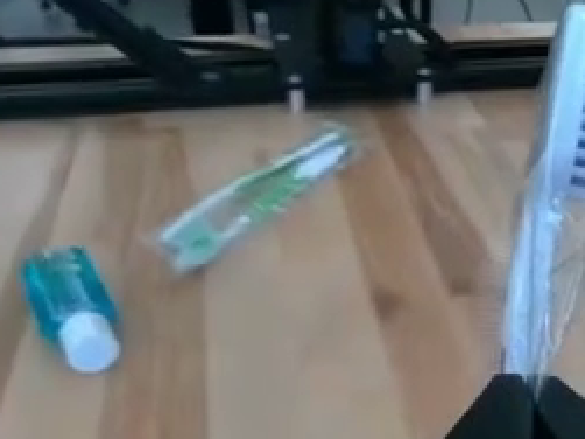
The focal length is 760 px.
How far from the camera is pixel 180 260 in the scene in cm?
45.0

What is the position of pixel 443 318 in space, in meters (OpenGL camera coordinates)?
(0.081, -0.053, -0.398)

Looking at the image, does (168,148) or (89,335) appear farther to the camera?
(168,148)

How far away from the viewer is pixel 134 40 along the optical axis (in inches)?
24.78

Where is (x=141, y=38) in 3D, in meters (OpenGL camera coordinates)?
(-0.111, 0.137, -0.631)

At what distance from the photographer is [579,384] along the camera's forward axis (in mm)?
344

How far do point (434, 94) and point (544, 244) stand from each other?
1.862 ft

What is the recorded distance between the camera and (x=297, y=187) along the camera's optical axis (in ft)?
1.711

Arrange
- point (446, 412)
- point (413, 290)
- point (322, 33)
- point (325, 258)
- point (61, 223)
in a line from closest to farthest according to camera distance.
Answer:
1. point (446, 412)
2. point (413, 290)
3. point (325, 258)
4. point (61, 223)
5. point (322, 33)

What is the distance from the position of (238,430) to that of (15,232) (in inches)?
9.07

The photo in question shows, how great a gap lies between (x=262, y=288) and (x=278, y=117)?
0.233 meters

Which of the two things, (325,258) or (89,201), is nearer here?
(325,258)

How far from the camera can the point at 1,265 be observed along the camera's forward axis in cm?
47.2

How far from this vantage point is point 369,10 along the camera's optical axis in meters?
0.630

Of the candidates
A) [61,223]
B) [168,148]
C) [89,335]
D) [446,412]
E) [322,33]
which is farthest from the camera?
[322,33]

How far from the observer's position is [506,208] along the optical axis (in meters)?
0.489

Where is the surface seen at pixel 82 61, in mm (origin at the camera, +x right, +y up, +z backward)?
(-169, 130, -697)

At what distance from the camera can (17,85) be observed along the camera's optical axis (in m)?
0.663

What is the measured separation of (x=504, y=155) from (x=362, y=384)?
0.266 m

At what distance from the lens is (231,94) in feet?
2.145

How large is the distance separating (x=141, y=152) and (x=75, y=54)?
19.8 cm

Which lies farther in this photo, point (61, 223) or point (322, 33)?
point (322, 33)

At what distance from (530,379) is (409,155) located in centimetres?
47.7
